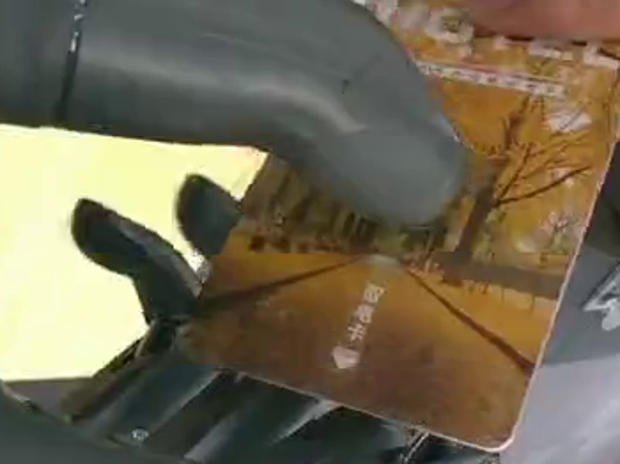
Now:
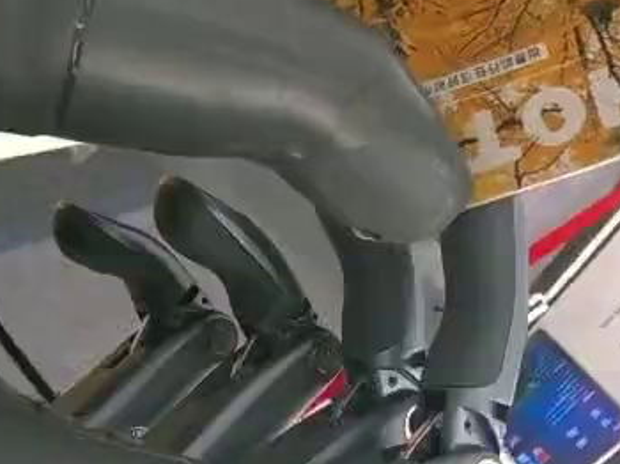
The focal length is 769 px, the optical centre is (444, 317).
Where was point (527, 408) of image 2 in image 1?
out of view
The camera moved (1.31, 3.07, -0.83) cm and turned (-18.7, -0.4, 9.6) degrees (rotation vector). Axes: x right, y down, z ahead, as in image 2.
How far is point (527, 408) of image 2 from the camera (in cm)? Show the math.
In image 1: out of view, so can't triangulate
Depth ≈ 808.1 cm
